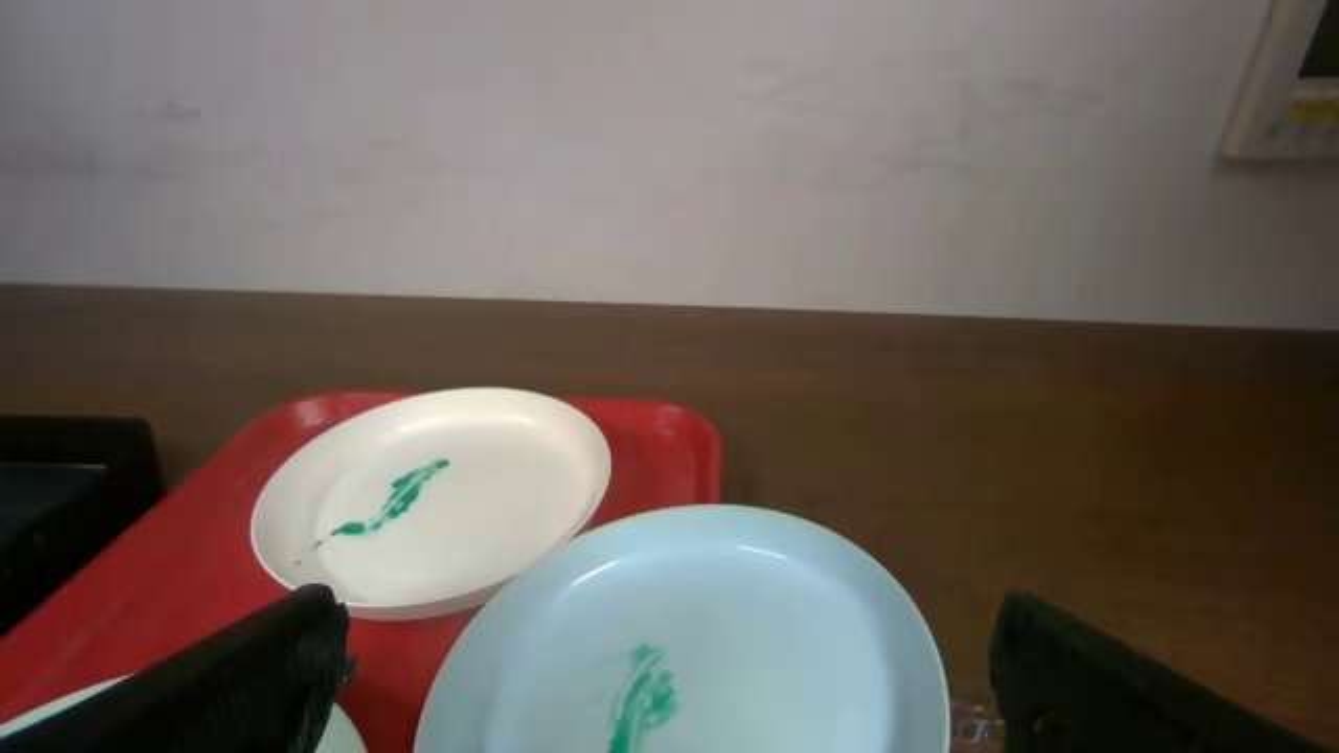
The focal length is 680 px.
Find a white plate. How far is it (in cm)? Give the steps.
Location: (708, 634)
Edge pixels: (467, 629), (925, 629)
Size in pixels = 925 − 467 = 458 px
True size ≈ 17.8 cm
Distance from the camera = focal length × true size ÷ size in pixels = 680 × 17.8 ÷ 458 = 26.4 cm
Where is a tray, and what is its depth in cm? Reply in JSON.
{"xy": [174, 582], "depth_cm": 33.1}
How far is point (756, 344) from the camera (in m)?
0.560
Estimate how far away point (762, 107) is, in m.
0.541
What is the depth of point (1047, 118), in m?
0.514
